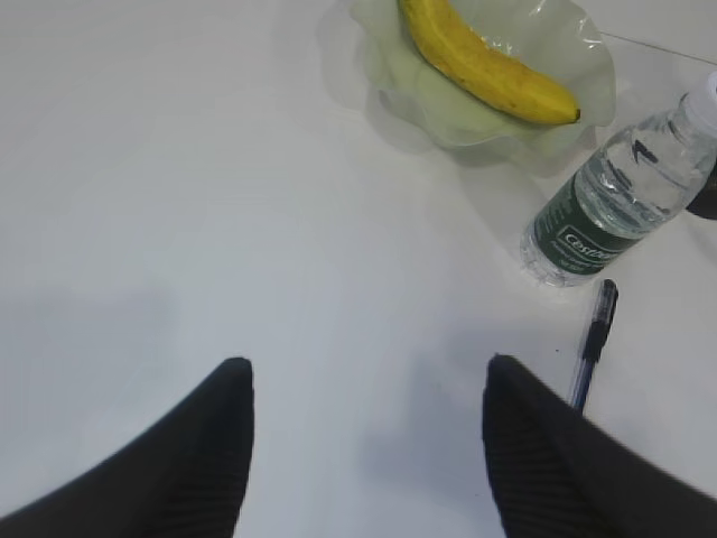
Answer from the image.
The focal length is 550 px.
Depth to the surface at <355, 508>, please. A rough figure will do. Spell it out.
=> thirty-two centimetres
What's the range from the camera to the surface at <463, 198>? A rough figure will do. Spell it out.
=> forty-three centimetres
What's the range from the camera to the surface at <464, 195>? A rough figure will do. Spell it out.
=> forty-four centimetres
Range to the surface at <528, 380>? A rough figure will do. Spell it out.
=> eleven centimetres
